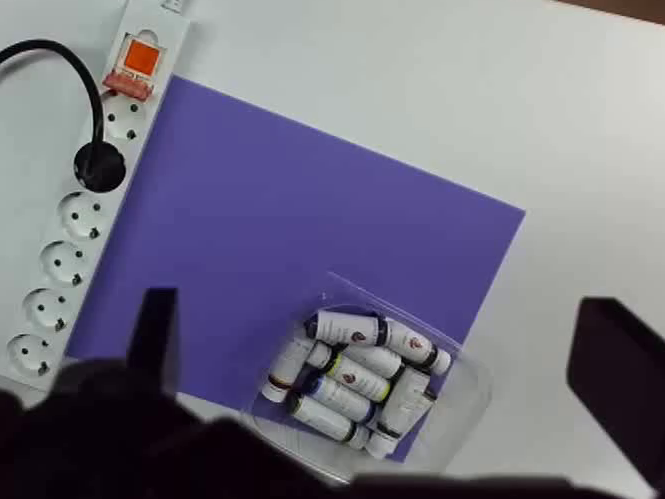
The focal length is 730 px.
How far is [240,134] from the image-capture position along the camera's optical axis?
23.09 inches

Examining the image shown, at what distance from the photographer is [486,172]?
636mm

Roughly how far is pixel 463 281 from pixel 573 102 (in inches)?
6.83

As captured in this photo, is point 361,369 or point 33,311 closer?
point 33,311

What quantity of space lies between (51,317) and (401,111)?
0.33 metres

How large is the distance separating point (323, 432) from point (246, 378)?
8.2 cm

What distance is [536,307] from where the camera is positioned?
0.68m

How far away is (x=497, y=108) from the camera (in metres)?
0.62

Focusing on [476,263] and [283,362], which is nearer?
[283,362]

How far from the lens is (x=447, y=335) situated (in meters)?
0.67

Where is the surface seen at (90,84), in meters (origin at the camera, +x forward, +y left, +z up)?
(0.471, 0.161, 0.110)

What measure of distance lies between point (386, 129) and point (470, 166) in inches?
3.13

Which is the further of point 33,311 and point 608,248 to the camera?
point 608,248

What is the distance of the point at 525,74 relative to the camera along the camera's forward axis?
2.031ft

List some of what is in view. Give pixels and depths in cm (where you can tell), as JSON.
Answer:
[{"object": "purple sheet", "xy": [278, 202], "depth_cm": 60.8}, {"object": "reddish clear cover", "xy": [128, 84]}]

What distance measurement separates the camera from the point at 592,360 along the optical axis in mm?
160

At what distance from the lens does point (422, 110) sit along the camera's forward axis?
0.61m

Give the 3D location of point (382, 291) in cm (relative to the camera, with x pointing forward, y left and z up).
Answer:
(64.7, -4.2, -3.6)
